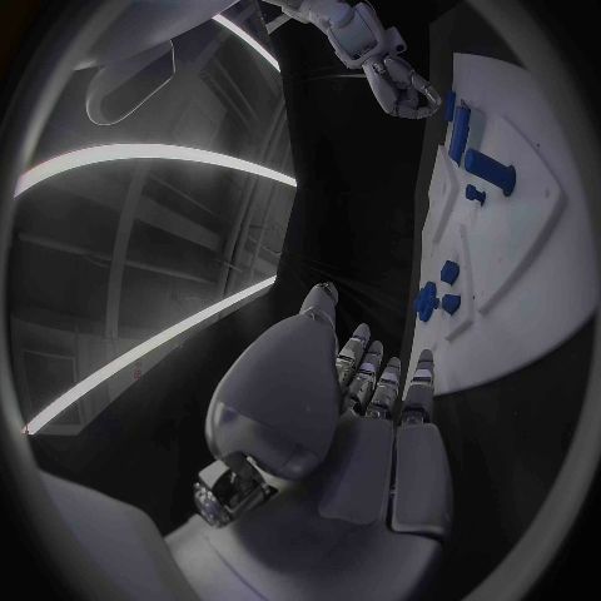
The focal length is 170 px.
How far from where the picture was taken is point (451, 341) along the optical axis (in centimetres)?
14.3

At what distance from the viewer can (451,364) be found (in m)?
0.130

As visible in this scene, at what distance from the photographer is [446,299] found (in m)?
0.141

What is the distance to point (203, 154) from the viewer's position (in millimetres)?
1197

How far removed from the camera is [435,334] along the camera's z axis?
0.631 feet

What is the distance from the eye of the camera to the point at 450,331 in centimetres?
13.9

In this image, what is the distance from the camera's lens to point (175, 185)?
163.1 centimetres

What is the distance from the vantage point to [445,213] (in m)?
0.200
